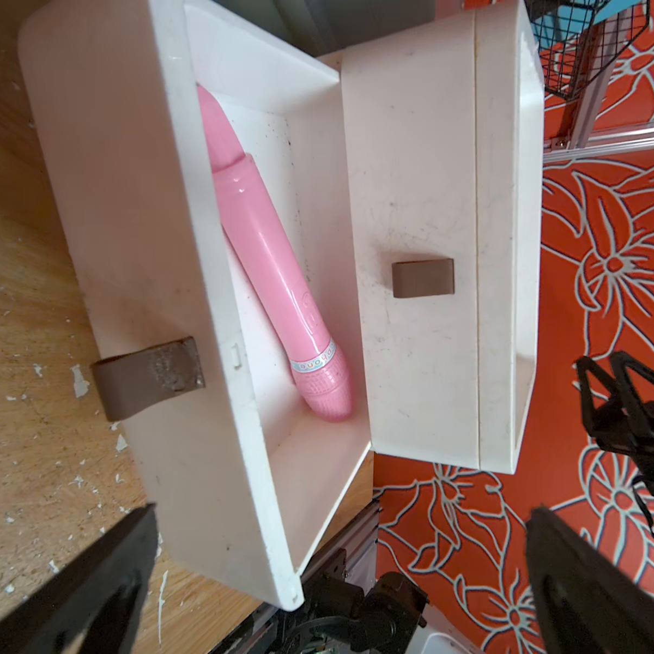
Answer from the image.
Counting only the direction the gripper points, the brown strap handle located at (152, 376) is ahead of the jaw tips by 2 inches.
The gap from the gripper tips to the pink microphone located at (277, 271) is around 6 inches.
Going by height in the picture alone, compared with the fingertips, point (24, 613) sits lower.
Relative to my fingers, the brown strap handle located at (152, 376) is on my left.
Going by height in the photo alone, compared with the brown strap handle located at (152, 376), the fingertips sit lower.
